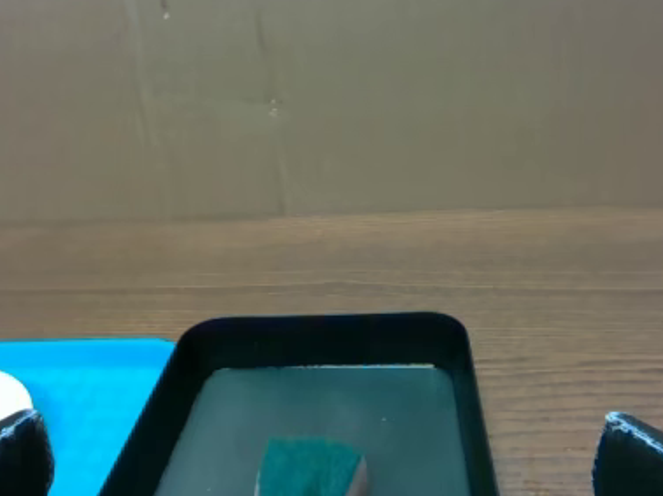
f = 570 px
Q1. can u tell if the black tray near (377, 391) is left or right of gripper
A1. right

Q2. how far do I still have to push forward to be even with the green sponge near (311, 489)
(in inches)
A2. 5.0 in

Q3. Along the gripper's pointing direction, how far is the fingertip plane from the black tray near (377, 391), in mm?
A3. 224 mm

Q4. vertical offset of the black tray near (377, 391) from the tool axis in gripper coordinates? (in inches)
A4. down 6.9 in

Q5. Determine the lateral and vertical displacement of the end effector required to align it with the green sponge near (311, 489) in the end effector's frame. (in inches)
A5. left 0.2 in and down 6.2 in

